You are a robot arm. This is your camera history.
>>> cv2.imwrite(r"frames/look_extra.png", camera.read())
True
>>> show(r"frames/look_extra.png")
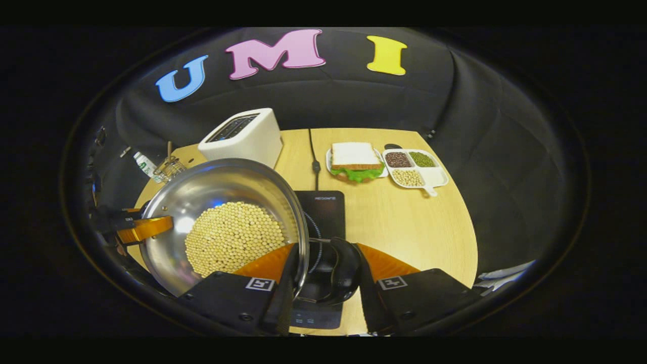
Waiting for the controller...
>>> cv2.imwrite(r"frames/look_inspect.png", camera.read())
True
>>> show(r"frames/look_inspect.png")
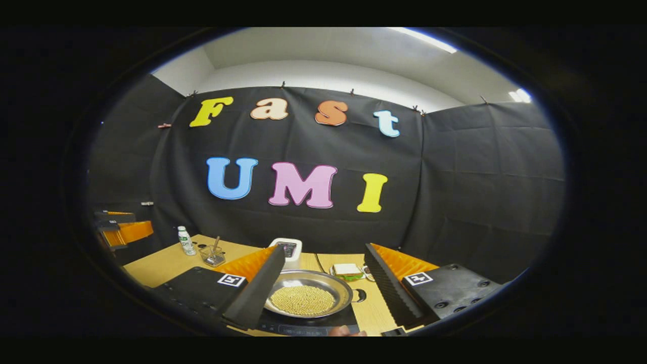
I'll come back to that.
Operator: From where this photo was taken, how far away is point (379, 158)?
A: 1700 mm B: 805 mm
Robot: B
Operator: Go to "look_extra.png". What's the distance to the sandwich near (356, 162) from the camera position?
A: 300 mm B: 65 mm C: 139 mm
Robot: A
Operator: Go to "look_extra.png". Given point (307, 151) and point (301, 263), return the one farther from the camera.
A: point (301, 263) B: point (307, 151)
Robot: B
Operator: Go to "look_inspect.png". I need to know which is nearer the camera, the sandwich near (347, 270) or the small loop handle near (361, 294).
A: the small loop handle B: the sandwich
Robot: A
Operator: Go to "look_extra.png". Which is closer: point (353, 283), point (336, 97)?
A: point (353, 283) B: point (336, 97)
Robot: A
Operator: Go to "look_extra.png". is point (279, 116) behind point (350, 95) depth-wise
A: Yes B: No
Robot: A
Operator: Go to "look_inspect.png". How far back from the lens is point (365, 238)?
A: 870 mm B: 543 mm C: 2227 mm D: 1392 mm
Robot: A
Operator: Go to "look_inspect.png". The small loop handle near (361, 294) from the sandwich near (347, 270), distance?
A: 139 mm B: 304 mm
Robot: A
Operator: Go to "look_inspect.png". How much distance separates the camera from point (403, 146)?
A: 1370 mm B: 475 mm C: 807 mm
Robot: C
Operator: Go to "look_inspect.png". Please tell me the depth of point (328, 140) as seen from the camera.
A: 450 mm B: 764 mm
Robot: B
